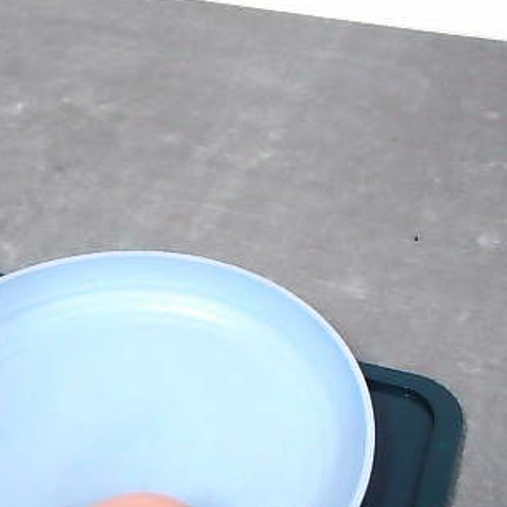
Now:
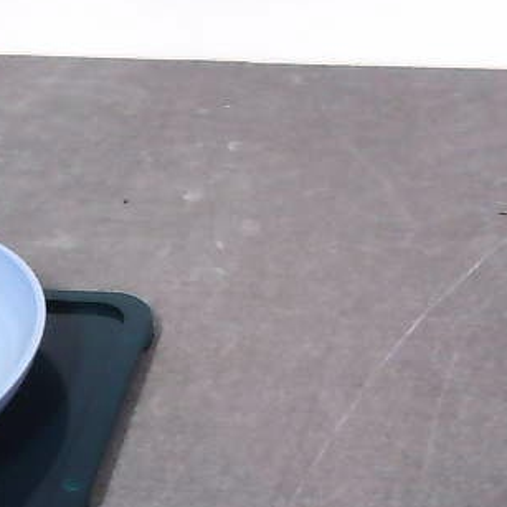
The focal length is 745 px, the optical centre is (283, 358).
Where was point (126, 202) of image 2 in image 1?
[417, 239]
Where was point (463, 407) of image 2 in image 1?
out of view
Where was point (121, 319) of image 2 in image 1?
[431, 416]
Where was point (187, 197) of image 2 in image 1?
[482, 241]
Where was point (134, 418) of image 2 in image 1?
out of view
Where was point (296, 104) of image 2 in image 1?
out of view
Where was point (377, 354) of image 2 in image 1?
out of view
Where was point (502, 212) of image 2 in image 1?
out of view
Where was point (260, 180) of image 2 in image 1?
out of view
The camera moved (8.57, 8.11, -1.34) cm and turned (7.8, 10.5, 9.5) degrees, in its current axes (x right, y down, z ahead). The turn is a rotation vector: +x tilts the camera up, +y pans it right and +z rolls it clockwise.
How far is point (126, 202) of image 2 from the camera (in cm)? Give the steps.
In image 1: (417, 239)
Lens distortion: small
Corrected for the turn = (417, 239) rotated by (-7.8, -10.5, -9.5) degrees = (266, 333)
Parallax in x = 266 - 126 = 140 px
Pixels from centre = 266 - 283 = -17 px
Depth = (focal length × move right - pixels from centre × move ahead) / parallax = (745 × 8.57 - (-17) × (-1.34)) / 140 = (6384.65 - 22.78) / 140 = 6361.87 / 140 = 45.4 cm
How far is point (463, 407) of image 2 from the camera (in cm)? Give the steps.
In image 1: out of view, so can't triangulate
Depth by eye ≈ 30.9 cm
